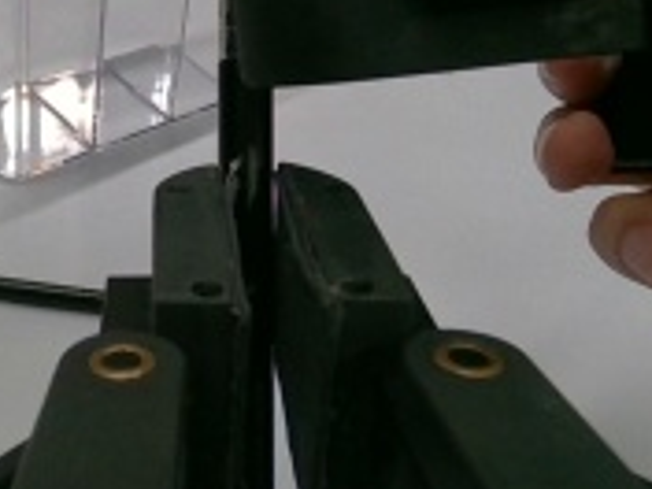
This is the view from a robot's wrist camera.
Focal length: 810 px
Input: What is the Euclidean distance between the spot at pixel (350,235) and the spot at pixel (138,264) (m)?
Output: About 0.217 m, straight-line.
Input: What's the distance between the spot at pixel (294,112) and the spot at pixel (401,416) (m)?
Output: I'd say 0.322 m.
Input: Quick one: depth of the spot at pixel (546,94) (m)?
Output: It's roughly 0.450 m from the lens.
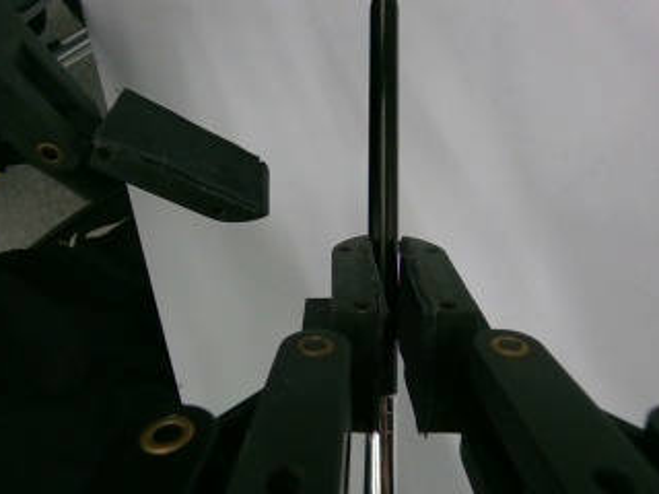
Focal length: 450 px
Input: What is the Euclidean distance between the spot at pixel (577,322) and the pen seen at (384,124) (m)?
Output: About 0.126 m, straight-line.
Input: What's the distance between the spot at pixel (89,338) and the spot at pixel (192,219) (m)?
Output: I'd say 0.103 m.
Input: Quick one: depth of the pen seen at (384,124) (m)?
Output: It's roughly 0.090 m from the lens.
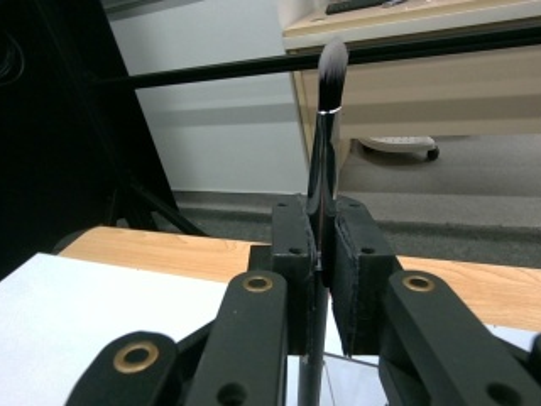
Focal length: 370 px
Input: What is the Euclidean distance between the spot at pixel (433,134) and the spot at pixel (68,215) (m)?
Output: About 1.423 m, straight-line.
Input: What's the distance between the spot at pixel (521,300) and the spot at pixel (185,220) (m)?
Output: I'd say 1.409 m.
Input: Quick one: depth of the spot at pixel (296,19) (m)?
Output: It's roughly 1.345 m from the lens.
